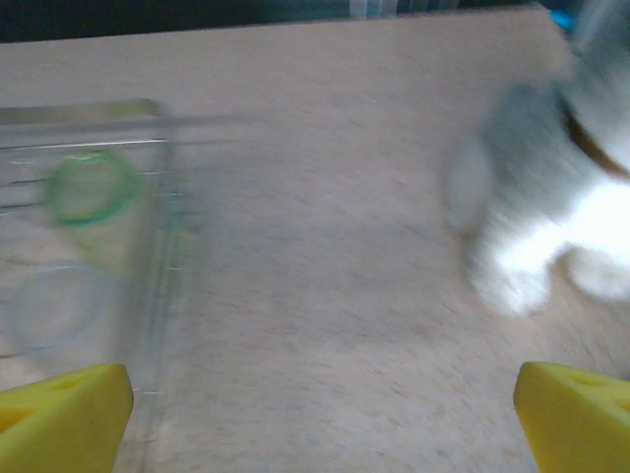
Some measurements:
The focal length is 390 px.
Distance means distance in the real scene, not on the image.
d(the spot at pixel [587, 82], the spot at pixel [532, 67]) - 28.1 centimetres
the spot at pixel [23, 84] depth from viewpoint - 45.7 centimetres
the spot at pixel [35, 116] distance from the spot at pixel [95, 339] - 29.1 centimetres
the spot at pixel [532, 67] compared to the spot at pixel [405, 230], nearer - the spot at pixel [405, 230]
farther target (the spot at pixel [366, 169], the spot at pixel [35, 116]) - the spot at pixel [35, 116]
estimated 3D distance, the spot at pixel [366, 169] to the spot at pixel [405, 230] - 7.2 centimetres
